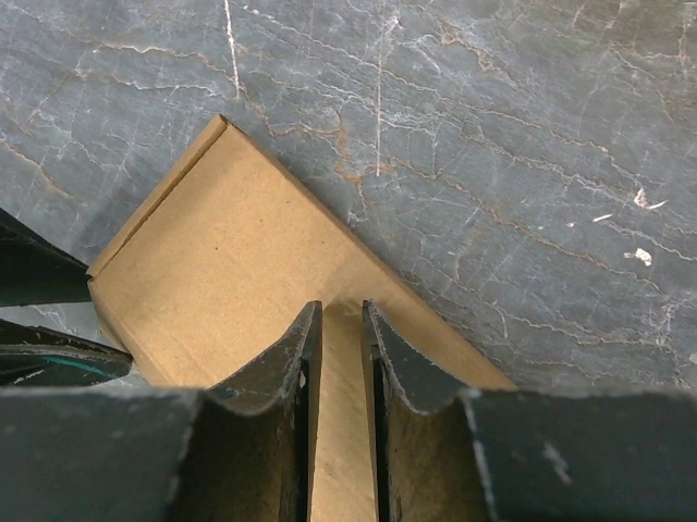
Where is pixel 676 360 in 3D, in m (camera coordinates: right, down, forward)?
(0.138, 0.041, 0.176)

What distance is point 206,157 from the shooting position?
174 mm

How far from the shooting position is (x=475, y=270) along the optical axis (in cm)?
19.6

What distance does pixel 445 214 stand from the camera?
201 mm

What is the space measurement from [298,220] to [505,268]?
0.097 meters

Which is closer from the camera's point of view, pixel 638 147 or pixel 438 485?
pixel 438 485

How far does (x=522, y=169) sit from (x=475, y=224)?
0.033 m

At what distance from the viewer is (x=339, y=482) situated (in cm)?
15.6

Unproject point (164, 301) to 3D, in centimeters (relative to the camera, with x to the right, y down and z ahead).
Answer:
(-7.3, 1.6, 17.1)

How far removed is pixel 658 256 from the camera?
0.180 metres

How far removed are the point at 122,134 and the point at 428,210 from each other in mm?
180

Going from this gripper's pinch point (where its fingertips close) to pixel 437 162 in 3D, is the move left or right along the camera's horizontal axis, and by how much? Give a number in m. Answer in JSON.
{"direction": "right", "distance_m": 0.046}

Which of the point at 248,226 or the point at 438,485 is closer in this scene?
the point at 438,485

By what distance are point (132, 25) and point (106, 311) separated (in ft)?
0.581

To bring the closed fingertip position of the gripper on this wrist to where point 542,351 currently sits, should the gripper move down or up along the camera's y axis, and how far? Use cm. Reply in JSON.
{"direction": "down", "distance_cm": 2.2}

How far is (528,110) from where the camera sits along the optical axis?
197mm

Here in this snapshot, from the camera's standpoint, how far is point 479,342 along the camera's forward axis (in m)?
0.193

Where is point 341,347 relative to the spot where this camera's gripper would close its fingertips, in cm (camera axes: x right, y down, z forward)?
(0.0, 1.4, 1.3)

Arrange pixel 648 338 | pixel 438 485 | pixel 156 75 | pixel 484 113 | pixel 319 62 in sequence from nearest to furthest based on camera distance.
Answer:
1. pixel 438 485
2. pixel 648 338
3. pixel 484 113
4. pixel 319 62
5. pixel 156 75

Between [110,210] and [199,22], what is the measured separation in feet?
0.388

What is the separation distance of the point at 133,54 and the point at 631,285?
28.8cm

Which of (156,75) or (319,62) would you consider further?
(156,75)

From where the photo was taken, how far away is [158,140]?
0.238 m

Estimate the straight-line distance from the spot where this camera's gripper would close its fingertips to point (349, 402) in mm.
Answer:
36

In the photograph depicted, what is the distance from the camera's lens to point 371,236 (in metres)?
0.208

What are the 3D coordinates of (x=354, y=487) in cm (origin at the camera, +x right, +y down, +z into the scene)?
(0.3, 8.3, 15.5)

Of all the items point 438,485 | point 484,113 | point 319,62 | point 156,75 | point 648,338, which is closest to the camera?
point 438,485
